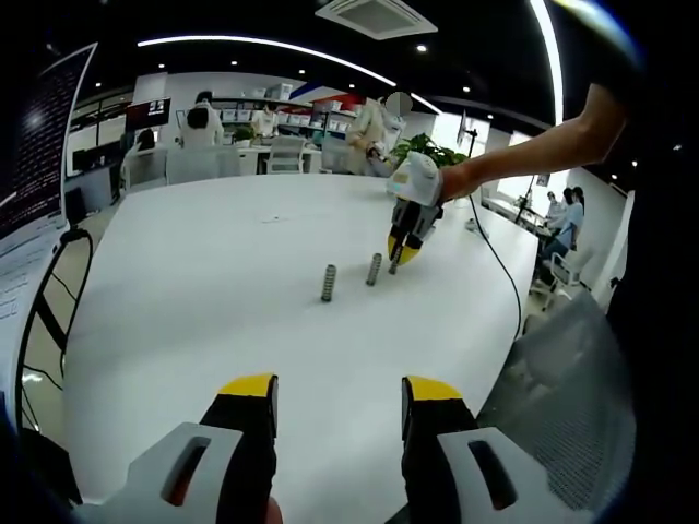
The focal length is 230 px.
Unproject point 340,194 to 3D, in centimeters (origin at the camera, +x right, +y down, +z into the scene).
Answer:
(-1.4, -31.5, 91.3)

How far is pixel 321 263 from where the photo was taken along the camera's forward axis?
16.87 inches

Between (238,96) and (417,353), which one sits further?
(238,96)

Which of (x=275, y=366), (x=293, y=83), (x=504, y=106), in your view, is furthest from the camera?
(x=293, y=83)

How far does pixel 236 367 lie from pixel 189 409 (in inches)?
2.94

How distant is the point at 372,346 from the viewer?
0.281 metres

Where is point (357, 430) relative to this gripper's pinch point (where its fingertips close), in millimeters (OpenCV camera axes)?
(10, 94, 68)

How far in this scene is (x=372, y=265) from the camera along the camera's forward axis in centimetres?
37.4

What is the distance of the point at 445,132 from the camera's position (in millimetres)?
4749

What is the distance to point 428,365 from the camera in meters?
0.265

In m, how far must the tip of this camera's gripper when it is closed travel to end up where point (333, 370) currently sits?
0.137

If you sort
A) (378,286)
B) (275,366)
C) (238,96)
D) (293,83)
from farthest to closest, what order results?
(293,83), (238,96), (378,286), (275,366)

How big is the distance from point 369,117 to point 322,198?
113.3cm

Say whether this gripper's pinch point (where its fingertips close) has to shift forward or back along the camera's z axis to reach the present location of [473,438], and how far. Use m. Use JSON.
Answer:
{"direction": "back", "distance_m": 0.064}

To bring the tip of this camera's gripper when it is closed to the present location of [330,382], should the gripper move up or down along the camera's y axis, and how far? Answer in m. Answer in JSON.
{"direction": "down", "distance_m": 0.060}

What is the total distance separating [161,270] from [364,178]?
1.332 m

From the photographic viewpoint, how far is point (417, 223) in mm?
374

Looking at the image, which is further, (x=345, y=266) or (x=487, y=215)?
(x=487, y=215)

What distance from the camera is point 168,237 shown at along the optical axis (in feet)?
1.344

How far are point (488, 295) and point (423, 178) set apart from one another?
12.46 inches

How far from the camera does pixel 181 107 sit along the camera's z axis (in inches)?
127.23

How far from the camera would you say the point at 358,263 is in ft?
1.488

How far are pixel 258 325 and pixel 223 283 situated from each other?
0.108m

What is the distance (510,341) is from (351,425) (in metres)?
0.321

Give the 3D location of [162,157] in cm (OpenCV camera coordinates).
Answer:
(-197.1, -123.8, 170.0)

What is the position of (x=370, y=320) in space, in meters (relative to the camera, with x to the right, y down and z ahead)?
(0.039, 0.069, 0.322)

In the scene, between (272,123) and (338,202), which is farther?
(272,123)
